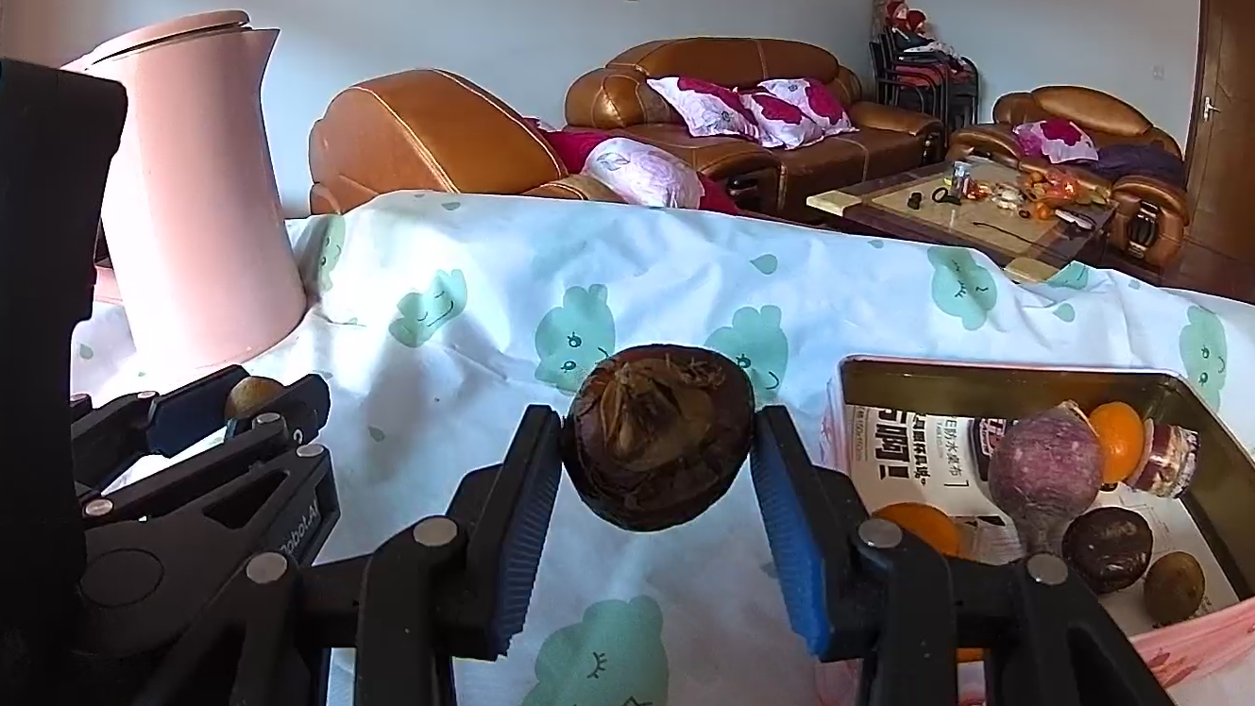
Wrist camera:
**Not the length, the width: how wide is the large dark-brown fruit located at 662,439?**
3.7 centimeters

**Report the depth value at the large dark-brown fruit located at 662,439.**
10.7 centimeters

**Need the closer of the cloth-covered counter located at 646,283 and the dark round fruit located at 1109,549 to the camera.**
the dark round fruit

